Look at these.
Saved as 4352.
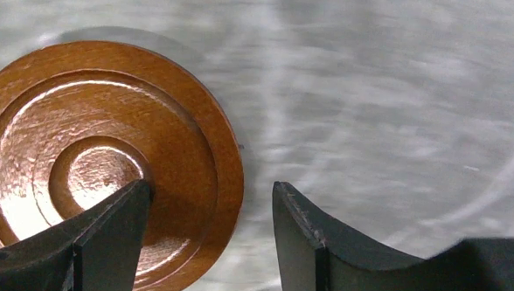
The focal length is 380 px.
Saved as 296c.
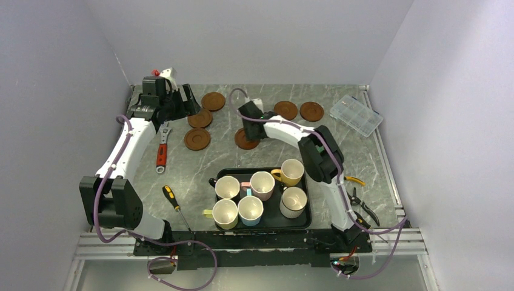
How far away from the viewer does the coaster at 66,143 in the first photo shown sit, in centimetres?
14 cm.

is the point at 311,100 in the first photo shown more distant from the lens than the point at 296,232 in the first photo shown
Yes.

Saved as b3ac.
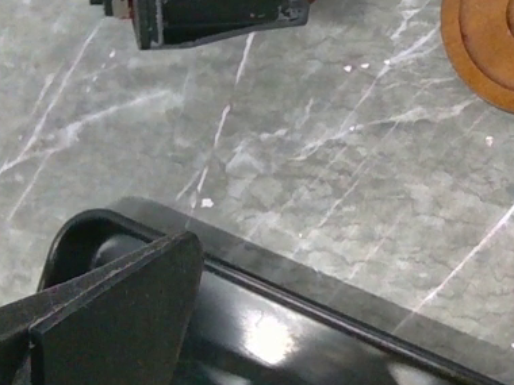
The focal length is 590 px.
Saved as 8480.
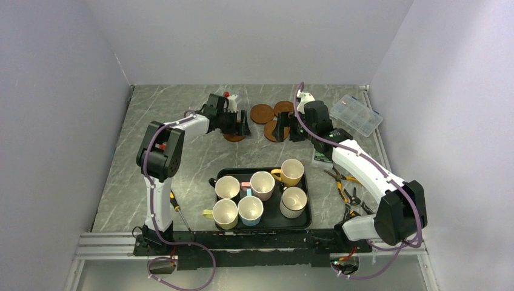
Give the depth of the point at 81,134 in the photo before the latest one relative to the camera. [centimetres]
44 cm.

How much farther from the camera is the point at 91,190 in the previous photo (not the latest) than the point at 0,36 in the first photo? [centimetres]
30 cm.

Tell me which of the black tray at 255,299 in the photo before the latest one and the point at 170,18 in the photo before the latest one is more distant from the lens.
The black tray at 255,299 in the photo before the latest one.

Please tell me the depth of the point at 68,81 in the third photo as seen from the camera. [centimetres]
45 cm.

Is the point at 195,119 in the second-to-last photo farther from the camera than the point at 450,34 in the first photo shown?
Yes.

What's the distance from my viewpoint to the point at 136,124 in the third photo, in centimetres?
41 cm.

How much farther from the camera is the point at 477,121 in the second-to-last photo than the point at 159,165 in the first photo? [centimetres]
16 cm.

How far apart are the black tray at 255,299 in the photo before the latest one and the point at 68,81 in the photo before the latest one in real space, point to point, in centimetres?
21 cm.

